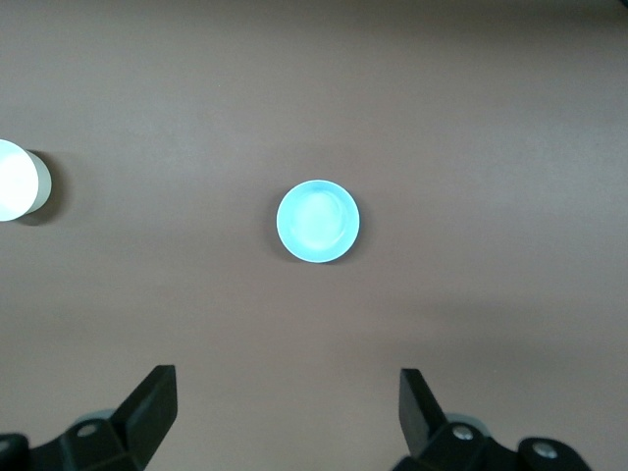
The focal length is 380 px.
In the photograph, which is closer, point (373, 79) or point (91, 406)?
point (373, 79)

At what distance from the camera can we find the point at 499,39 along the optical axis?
0.566 meters

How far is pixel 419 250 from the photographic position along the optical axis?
1.951ft

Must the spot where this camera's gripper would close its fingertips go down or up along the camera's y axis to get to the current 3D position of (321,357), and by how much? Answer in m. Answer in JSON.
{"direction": "down", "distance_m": 0.135}

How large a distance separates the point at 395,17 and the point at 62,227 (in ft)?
2.016

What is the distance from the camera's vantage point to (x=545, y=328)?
1.969 feet

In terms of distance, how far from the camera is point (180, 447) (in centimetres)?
62.8

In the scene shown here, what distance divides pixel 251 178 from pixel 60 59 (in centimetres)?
34.8

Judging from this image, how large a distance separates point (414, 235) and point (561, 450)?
51.0 centimetres

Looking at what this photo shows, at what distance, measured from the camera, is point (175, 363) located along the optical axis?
0.616m

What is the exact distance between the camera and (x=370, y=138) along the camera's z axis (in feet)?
1.911

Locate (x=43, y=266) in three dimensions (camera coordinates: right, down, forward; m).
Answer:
(-0.441, 0.048, 0.608)

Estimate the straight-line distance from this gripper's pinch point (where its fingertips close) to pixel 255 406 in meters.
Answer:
0.514

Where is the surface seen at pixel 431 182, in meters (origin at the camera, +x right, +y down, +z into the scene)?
(0.177, -0.085, 0.586)

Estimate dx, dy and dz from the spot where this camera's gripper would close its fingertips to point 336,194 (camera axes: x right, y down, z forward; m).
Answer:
(0.041, -0.124, 0.416)

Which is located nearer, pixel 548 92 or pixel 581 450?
pixel 548 92

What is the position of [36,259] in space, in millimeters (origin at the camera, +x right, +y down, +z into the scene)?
(-452, 36, 607)

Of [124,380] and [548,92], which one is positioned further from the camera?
[124,380]

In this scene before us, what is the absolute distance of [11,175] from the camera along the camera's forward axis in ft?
1.854

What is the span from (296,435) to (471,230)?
436 millimetres

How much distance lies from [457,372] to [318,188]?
0.369 m

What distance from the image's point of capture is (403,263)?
0.597 metres

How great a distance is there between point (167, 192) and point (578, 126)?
642 millimetres

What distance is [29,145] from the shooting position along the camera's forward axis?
593mm

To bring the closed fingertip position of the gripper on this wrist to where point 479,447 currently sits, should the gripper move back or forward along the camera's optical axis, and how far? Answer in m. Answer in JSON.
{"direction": "back", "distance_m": 0.065}
